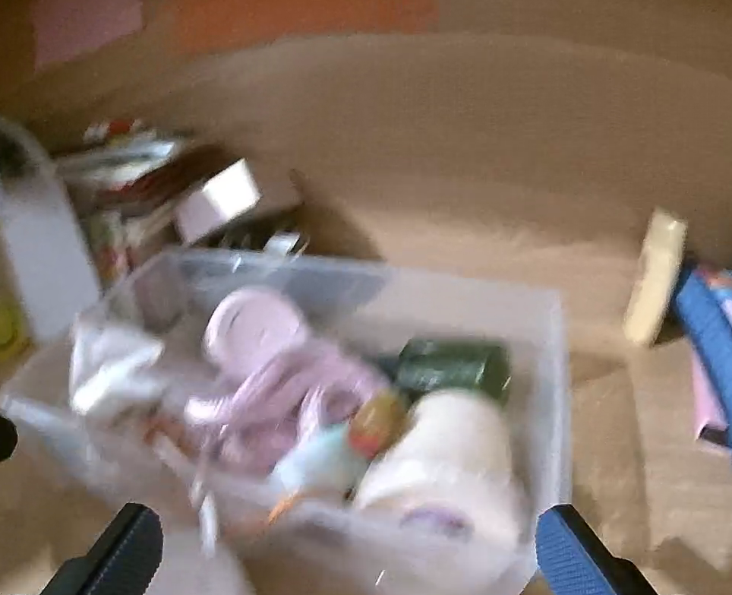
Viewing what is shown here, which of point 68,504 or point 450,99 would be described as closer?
point 68,504

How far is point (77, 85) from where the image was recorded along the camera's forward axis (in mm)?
365

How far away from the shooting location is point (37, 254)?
0.315m

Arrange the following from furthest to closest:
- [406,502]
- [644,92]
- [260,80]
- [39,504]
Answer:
[260,80] > [644,92] > [39,504] > [406,502]

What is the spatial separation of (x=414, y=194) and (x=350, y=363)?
0.565 feet

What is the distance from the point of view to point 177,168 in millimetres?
325

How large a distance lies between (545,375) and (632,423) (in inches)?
3.76

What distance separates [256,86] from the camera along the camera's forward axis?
0.344 meters

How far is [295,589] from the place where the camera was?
173 millimetres

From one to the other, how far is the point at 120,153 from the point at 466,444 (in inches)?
12.40

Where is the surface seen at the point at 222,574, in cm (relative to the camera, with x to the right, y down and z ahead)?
(-5.6, 10.5, 15.2)

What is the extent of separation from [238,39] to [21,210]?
8.45 inches

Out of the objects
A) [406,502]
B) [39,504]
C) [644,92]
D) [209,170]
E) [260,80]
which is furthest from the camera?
[209,170]

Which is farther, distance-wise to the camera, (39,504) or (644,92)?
(644,92)

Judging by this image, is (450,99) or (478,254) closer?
(450,99)

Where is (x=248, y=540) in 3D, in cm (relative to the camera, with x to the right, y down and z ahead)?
(-4.7, 9.7, 16.6)

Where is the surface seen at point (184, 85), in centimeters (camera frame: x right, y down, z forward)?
(-15.0, -18.8, 35.3)

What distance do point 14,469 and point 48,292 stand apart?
15.9 centimetres

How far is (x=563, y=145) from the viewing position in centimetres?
31.2

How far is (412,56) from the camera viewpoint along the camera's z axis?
1.013 feet

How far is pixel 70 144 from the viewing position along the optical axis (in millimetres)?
398

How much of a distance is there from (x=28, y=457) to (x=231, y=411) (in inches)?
7.35

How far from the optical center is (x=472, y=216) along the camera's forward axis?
1.173 ft
